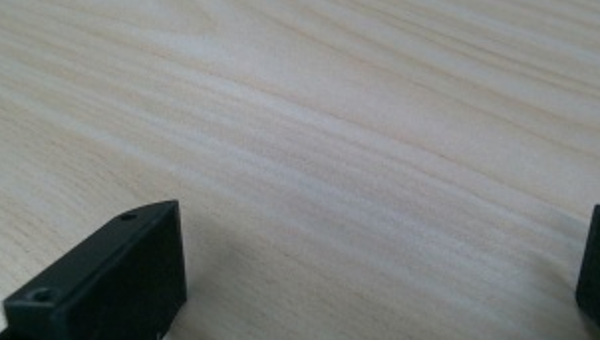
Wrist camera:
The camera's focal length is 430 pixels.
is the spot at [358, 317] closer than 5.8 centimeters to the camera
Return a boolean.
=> false
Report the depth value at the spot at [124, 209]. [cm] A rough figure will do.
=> 11 centimeters
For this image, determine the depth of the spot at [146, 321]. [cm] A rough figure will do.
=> 7 centimeters
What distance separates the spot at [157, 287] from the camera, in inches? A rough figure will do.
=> 3 inches
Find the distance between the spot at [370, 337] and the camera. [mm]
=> 95 millimeters
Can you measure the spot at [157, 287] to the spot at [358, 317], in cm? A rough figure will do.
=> 5 centimeters
